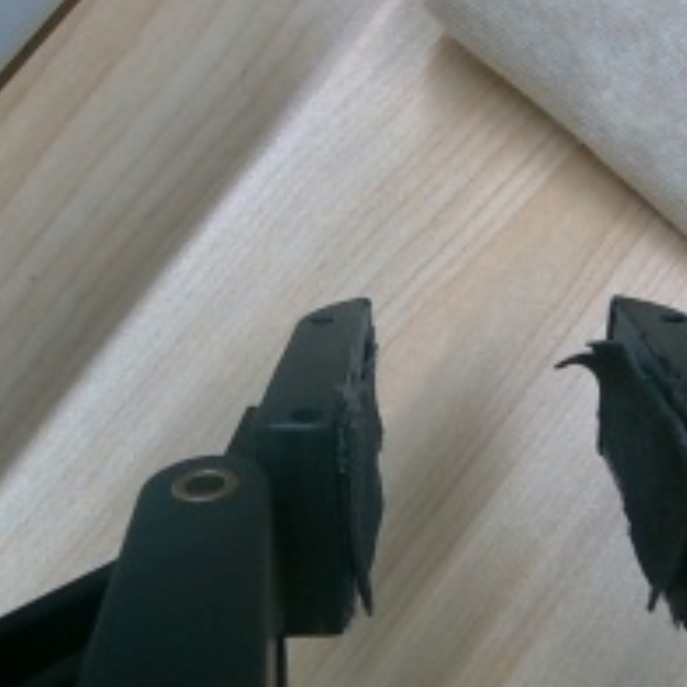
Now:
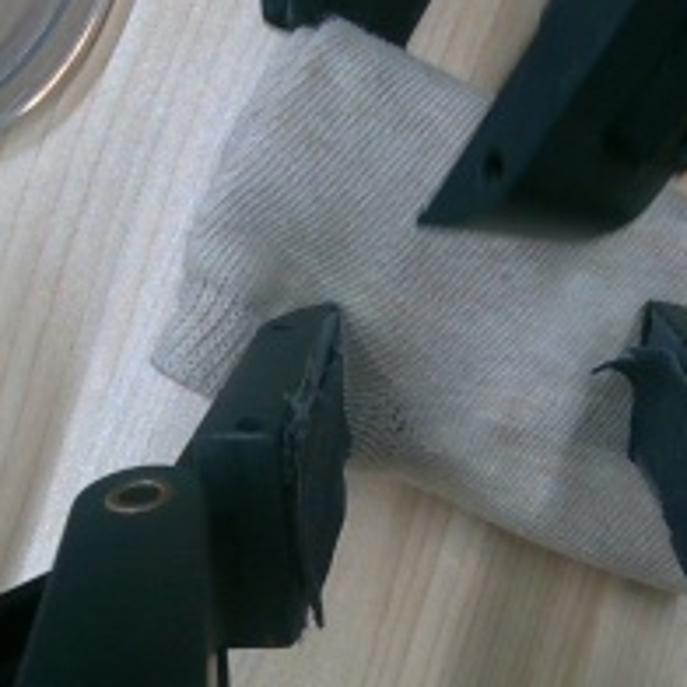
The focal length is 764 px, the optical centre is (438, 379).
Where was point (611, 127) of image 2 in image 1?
moved
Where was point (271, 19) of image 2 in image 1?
moved
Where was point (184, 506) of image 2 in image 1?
on the gripper
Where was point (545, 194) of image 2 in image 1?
moved
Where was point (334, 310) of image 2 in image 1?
moved
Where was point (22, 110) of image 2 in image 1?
out of view
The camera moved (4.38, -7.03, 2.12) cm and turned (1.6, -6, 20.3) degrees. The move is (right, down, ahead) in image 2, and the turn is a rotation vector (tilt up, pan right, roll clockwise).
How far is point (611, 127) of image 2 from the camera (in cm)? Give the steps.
Same point in image 1: it moved, so can't triangulate
Depth ≈ 7.1 cm
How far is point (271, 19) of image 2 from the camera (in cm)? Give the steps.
Same point in image 1: it moved, so can't triangulate
Depth ≈ 9.8 cm
